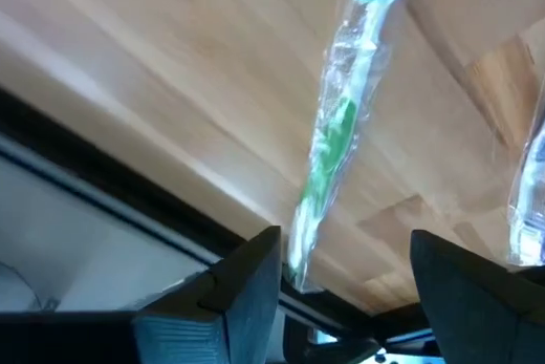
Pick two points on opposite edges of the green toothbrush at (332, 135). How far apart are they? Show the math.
True span: about 1.9 cm
Edge pixels: (313, 129), (356, 142)
Span in the image = sqrt((356 - 313)^2 + (142 - 129)^2) = 45 px
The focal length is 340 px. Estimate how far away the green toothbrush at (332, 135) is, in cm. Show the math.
Distance = focal length * true span / span in the image = 340 * 1.9 / 45 = 14.4 cm
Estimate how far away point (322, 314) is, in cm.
23.1
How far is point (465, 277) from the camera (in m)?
0.07
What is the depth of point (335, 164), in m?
0.15
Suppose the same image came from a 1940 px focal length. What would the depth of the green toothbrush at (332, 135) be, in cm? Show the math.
Distance = focal length * true span / span in the image = 1940 * 1.9 / 45 = 81.9 cm
